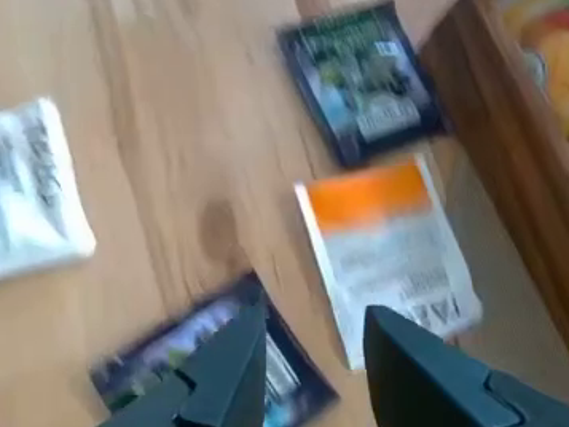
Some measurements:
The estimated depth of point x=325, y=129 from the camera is 24 centimetres.
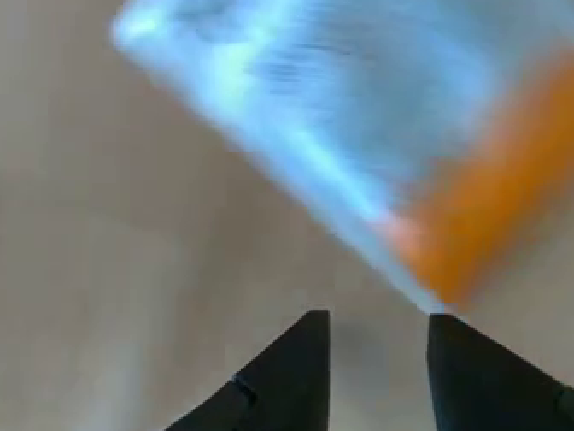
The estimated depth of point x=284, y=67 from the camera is 11 centimetres.
